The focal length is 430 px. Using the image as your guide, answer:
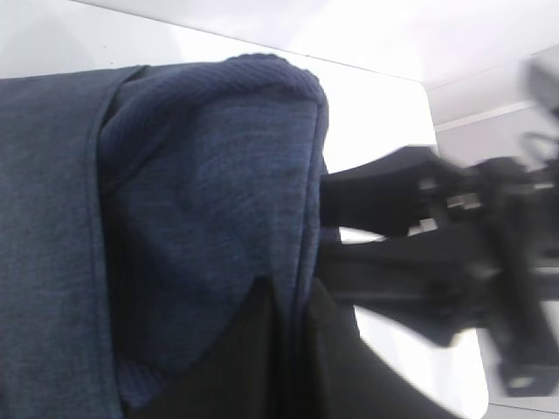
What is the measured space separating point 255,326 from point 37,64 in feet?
0.74

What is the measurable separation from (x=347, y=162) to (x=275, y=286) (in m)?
0.35

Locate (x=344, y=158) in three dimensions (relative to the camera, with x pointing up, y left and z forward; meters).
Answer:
(0.036, -0.065, 0.438)

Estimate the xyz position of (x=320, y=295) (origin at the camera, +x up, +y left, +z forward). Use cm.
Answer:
(-2.4, -0.9, 9.9)

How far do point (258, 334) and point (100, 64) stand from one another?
239 mm

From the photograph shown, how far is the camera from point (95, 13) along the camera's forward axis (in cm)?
27.0

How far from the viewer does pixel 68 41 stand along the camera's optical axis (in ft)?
0.84

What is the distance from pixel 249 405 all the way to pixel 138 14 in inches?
11.42

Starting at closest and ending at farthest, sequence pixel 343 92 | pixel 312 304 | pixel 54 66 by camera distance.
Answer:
pixel 312 304 < pixel 54 66 < pixel 343 92

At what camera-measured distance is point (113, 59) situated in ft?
0.90

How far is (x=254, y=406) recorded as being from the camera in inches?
2.50

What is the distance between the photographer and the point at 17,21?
0.24 metres

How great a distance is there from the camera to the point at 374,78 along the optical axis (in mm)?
495

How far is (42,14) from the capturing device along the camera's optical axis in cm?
24.8

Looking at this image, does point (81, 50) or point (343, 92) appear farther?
point (343, 92)

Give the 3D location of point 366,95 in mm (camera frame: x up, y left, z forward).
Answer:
(110, -96, 479)

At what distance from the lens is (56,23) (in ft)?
0.83

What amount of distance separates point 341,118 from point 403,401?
396 mm

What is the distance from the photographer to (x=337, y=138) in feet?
1.43

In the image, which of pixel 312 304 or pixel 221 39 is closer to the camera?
pixel 312 304

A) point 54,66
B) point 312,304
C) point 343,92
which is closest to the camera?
point 312,304

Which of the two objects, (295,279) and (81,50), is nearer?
(295,279)
